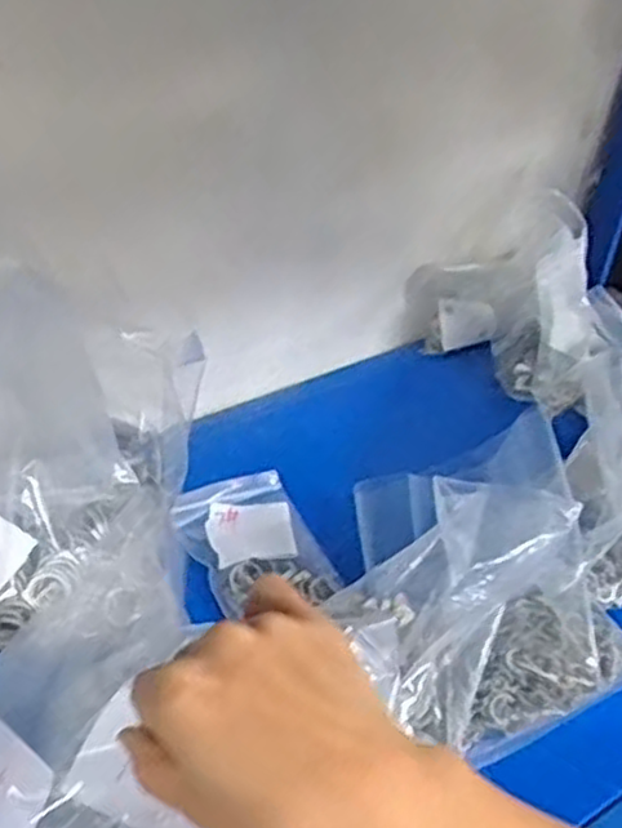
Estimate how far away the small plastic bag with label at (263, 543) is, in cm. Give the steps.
Edge pixels: (248, 475), (319, 603)
Actual size ≈ 8.9 cm
Size in pixels = √((319 − 248)² + (603 − 475)²) = 146 px
Focal length ≈ 910 px
Distance = focal length × actual size ÷ size in pixels = 910 × 8.9 ÷ 146 = 55.5 cm
